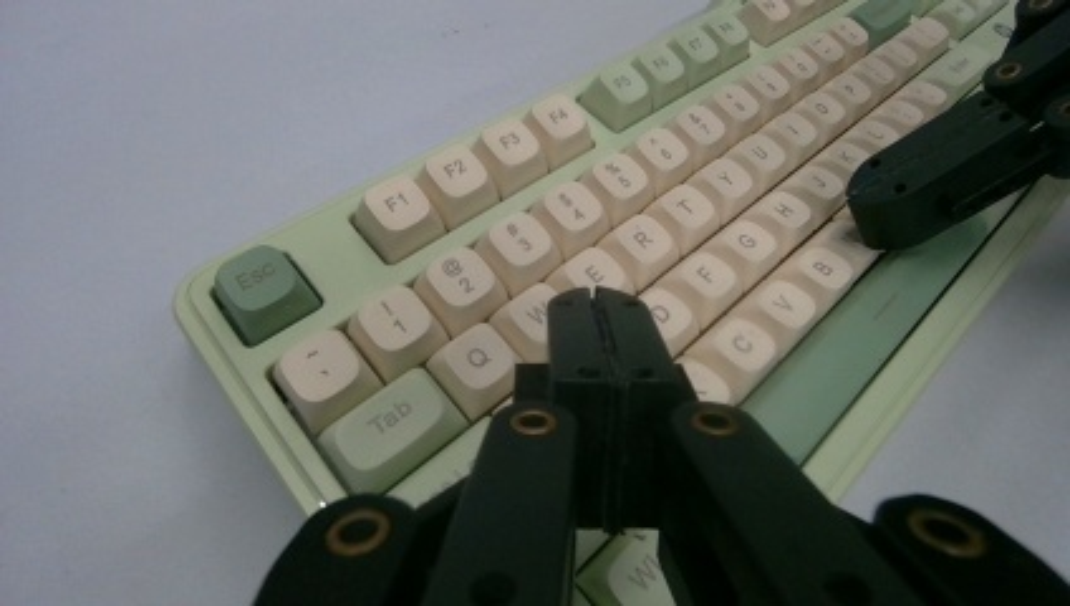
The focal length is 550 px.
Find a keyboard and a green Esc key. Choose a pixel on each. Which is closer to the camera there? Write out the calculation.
Keyboard: at (652, 185), depth ≈ 16.0 cm
Green Esc key: at (266, 296), depth ≈ 12.3 cm
Compare the depths: 12.3 < 16.0
Answer: green Esc key
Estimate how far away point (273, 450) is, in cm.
11.5
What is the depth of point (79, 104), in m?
0.208
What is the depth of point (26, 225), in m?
0.175
